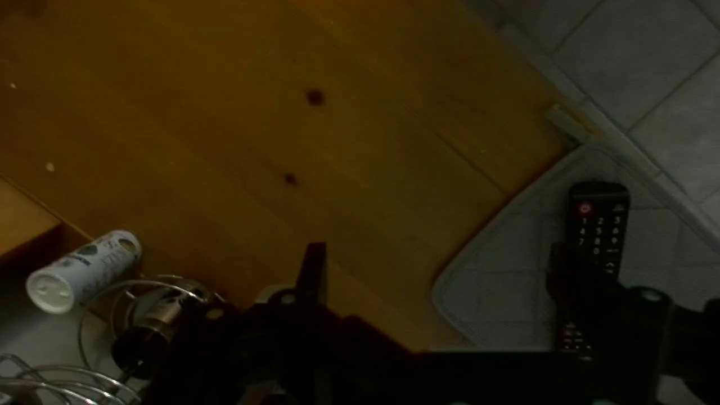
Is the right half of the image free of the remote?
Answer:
no
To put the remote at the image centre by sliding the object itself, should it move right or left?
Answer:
left
